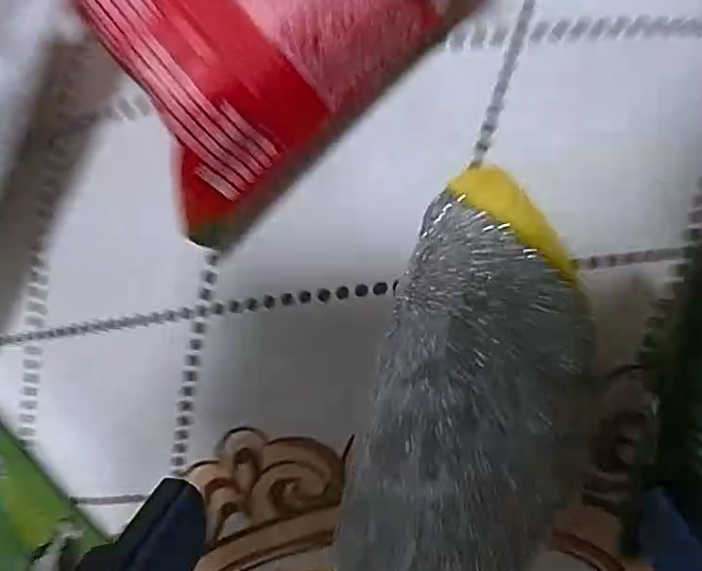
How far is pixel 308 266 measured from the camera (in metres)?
0.117

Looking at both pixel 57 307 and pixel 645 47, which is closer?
pixel 645 47

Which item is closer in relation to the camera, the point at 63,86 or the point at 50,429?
the point at 63,86

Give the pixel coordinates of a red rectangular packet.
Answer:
[247, 19]

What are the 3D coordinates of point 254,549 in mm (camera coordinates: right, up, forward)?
(-26, -68, 138)

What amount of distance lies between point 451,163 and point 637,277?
0.044m

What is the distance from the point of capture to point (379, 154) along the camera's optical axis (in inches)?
4.28

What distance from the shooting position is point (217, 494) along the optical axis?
13.5cm

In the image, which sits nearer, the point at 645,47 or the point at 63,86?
the point at 645,47

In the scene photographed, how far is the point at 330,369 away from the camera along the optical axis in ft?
0.397

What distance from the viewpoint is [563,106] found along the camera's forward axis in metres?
0.100

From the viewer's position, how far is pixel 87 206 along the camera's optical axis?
0.124 meters

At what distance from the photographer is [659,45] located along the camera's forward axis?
0.093 m

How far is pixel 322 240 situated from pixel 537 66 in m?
0.054

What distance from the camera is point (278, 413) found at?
12.6 centimetres

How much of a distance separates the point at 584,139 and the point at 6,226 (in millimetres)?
136

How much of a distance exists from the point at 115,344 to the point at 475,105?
0.315ft

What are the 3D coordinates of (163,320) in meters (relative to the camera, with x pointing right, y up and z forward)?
(-0.042, -0.008, 0.126)
